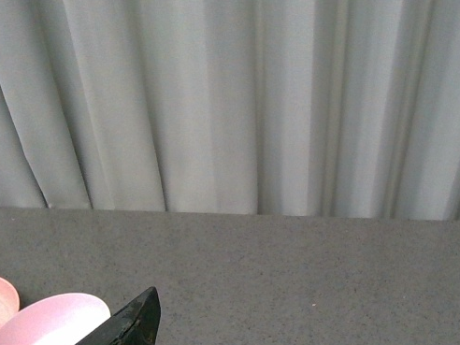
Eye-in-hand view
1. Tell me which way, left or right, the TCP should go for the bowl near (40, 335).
left
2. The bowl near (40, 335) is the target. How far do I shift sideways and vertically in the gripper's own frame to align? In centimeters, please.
left 28.2 cm / down 26.9 cm
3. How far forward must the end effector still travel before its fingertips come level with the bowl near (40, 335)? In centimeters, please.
about 22.4 cm
